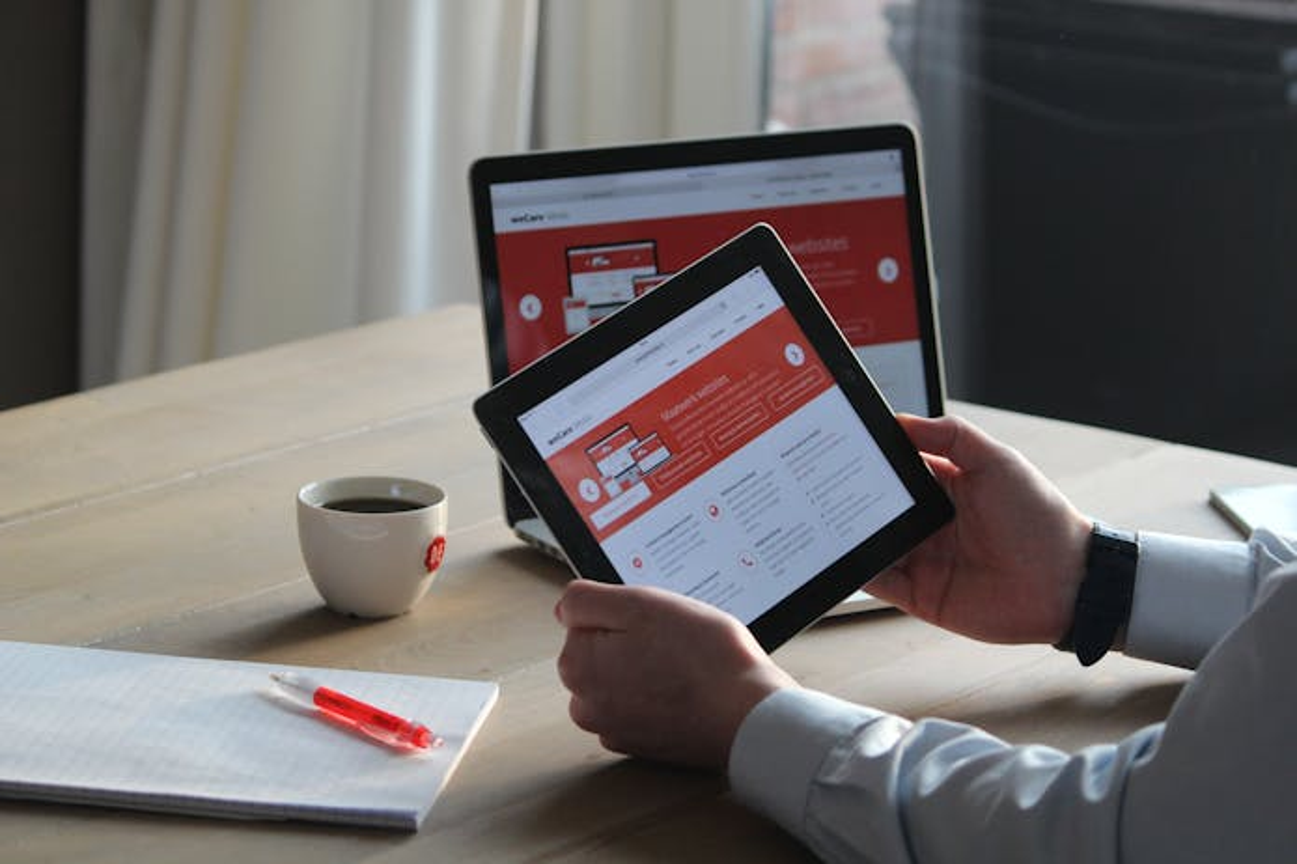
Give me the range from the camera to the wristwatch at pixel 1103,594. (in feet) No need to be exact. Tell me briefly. 5 feet.
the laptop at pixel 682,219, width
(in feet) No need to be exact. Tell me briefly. About 1 foot across.
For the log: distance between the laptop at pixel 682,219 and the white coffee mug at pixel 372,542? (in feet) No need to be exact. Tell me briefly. 1 foot or so.
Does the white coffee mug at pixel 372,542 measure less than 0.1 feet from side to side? no
